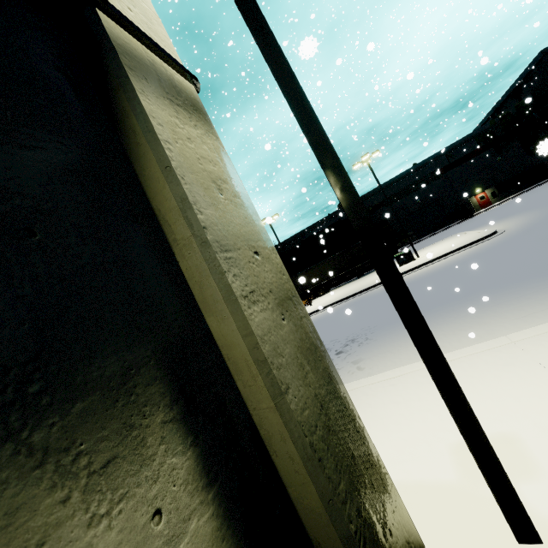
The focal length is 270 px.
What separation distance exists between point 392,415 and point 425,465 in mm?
1318

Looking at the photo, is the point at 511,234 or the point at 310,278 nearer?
the point at 511,234

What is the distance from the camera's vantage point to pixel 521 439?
3.29 m

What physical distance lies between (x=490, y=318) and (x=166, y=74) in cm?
879

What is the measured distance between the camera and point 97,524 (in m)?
0.76

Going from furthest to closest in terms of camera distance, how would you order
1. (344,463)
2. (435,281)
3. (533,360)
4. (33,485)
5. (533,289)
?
(435,281) → (533,289) → (533,360) → (344,463) → (33,485)

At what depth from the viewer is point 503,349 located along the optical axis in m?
5.20

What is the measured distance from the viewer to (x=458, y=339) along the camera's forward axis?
22.9 ft

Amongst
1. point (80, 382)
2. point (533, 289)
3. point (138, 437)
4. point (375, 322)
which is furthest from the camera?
point (375, 322)

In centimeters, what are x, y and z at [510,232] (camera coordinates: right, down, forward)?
(1439, -252, 1666)

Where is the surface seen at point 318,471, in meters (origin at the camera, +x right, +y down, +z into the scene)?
(0.23, 1.02, 1.41)

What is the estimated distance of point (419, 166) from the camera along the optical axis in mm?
43094

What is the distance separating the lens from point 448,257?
61.1 feet

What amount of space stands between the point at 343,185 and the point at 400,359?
6489 mm

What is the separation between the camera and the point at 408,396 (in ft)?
17.0

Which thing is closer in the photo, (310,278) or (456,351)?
(456,351)

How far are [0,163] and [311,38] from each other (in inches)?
80.2

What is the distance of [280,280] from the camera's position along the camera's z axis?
82.7 inches

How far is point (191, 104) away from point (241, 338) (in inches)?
75.1

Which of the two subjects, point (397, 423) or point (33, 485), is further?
point (397, 423)

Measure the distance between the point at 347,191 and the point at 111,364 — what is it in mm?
2268

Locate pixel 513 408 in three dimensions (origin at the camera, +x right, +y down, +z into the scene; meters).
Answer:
(3.28, 1.85, 3.76)

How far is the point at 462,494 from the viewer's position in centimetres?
301
